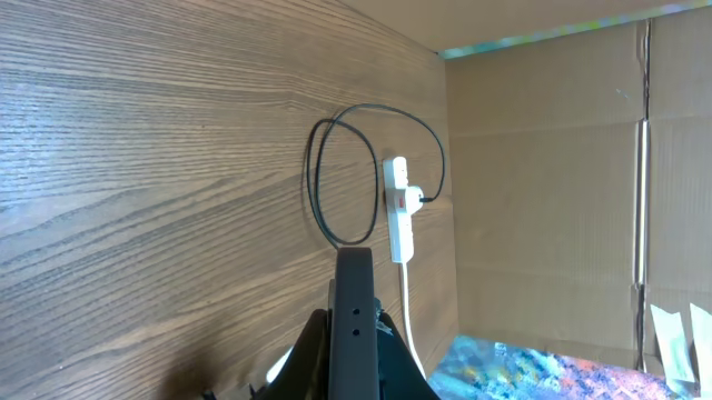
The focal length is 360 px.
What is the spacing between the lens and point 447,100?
3.291 feet

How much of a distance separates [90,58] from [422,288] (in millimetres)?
737

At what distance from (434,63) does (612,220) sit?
1.877ft

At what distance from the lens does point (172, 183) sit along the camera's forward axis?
1.105 ft

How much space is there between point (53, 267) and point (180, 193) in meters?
0.11

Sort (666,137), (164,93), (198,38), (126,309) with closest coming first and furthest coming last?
(126,309), (164,93), (198,38), (666,137)

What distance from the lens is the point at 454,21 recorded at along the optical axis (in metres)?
0.72

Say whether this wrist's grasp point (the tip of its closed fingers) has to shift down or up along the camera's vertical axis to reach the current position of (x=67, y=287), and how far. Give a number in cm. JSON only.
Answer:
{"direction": "down", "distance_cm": 3.1}

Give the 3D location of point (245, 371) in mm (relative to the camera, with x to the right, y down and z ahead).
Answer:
(-127, 194, 408)

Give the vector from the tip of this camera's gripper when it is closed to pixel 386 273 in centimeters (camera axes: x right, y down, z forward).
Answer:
(5.8, 10.7, 60.0)

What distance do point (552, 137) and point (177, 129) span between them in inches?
33.46

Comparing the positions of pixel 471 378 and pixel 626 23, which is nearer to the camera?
pixel 626 23

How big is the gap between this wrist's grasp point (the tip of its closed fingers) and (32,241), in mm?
274

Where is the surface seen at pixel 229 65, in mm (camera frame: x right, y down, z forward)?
(-139, -148, 391)

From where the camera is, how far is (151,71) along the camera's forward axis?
32.1cm

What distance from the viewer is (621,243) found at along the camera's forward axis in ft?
2.75

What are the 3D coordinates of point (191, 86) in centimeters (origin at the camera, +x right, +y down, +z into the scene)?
(-16.3, -11.3, 35.4)

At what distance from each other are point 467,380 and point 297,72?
3.377 feet

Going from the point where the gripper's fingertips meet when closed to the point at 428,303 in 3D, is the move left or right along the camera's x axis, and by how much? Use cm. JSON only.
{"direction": "right", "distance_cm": 17.4}

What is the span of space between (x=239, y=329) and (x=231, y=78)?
0.28 m

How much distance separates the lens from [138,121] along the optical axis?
0.31 m

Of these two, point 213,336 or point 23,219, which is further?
point 213,336

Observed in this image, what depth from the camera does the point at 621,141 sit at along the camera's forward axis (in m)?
0.81

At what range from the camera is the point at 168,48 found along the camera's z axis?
0.33m

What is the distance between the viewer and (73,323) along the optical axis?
0.27m

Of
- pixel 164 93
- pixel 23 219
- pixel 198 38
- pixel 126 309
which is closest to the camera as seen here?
pixel 23 219

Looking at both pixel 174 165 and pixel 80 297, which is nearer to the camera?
pixel 80 297
